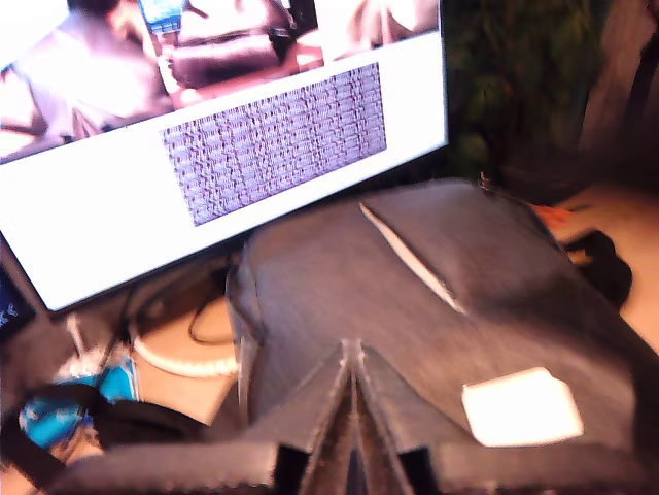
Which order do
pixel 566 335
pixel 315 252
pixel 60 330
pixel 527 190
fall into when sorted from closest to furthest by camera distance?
pixel 566 335, pixel 315 252, pixel 60 330, pixel 527 190

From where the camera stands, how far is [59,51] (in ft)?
1.271

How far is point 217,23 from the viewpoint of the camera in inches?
17.53

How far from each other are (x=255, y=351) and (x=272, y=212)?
243 mm

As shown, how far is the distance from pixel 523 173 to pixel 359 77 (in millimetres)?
345

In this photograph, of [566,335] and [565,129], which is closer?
[566,335]

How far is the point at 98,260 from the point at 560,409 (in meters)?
0.419

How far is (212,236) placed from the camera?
20.46 inches

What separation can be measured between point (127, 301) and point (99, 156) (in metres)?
0.219

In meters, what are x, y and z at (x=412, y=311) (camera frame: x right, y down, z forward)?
(0.047, 0.036, 0.287)

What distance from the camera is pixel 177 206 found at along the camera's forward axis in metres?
0.483

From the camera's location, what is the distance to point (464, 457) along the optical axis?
0.182 feet

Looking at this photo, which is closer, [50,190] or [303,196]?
[50,190]

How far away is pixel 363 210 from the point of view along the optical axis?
1.354 ft

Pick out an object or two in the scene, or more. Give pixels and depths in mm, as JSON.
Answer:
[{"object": "monitor", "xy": [207, 156], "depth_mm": 481}, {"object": "grey backpack", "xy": [413, 300], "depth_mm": 297}]

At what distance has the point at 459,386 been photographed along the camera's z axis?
0.779ft

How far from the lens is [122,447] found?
446 millimetres

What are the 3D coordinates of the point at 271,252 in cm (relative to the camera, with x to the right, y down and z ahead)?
(-5.7, -0.1, 40.6)
